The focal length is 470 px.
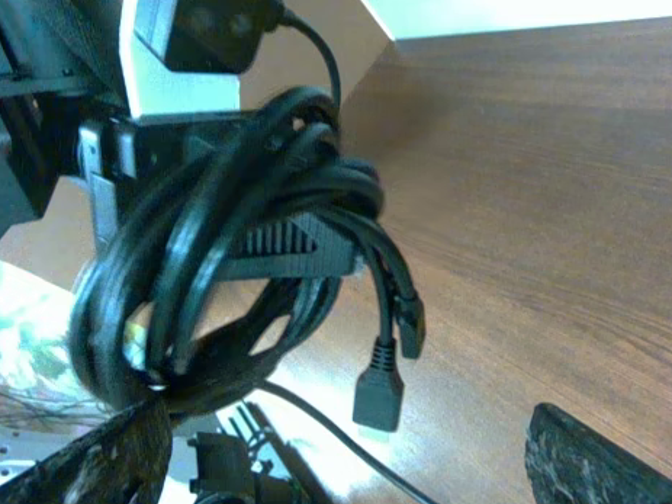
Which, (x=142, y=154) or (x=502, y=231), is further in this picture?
(x=502, y=231)

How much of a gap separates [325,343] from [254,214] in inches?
22.67

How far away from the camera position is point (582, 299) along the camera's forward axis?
1.535ft

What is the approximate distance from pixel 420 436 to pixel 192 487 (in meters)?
0.236

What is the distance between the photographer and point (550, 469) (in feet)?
0.270

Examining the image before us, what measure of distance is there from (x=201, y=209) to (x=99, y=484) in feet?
0.224

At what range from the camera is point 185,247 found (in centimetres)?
12.3

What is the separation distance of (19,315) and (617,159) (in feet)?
8.126

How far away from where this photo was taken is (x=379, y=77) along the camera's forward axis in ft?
3.302

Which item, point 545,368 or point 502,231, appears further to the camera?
point 502,231

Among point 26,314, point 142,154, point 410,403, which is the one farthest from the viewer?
point 26,314

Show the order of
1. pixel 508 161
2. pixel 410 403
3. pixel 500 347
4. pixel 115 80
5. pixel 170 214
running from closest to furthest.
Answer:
pixel 170 214 → pixel 115 80 → pixel 500 347 → pixel 410 403 → pixel 508 161

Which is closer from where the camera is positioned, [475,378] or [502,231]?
[475,378]

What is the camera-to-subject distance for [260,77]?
3.141 feet

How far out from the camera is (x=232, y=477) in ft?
1.518

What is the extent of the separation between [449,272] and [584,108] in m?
0.276

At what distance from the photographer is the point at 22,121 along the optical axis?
235 millimetres

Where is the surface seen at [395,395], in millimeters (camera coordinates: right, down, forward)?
(25, 59, 194)

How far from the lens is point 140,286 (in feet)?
0.418

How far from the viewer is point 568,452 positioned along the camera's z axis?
7.6 centimetres

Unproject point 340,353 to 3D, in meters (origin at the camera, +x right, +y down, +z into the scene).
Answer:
(0.007, 0.140, 0.651)

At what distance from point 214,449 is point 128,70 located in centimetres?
40.0

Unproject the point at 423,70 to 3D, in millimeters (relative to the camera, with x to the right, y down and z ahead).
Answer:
(170, -351, 904)
